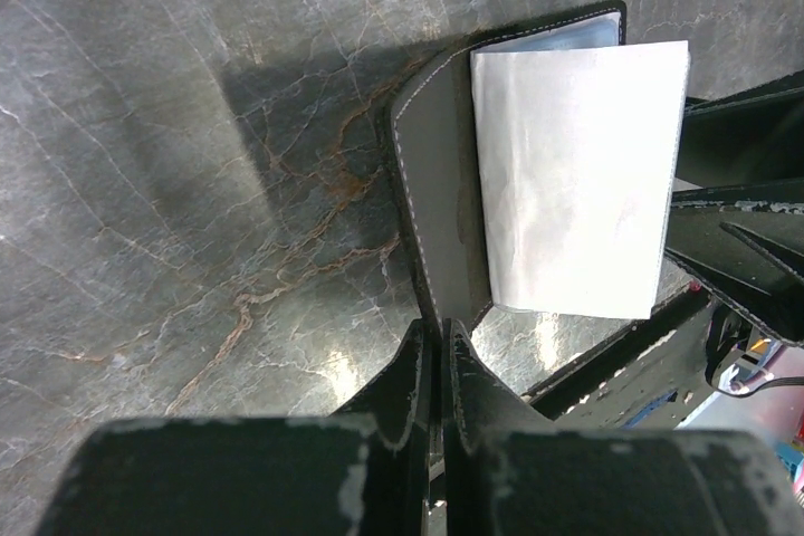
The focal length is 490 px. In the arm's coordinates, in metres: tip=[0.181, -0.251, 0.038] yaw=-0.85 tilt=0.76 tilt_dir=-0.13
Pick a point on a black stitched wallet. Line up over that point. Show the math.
Black stitched wallet: pixel (428, 128)
Spot straight below the gripper: (387, 293)
Gap right in the picture: about 0.008 m
Gap up in the picture: about 0.058 m
Picture right, in the arm's axes = (cos(yaw), sin(yaw)) = (cos(-0.85), sin(-0.85)) = (0.660, -0.751)
Picture up, in the arm's axes = (-sin(yaw), cos(yaw)) = (0.751, 0.660)
Move = gap right * picture right + gap up * picture up = 0.008 * (0.660, -0.751) + 0.058 * (0.751, 0.660) = (0.049, 0.032) m
New position = tip + move = (0.181, -0.251) + (0.049, 0.032) = (0.230, -0.219) m
Distance to move = sqrt(0.049^2 + 0.032^2) = 0.059 m
Already lined up (within 0.02 m)? 0.059 >= 0.02, so no
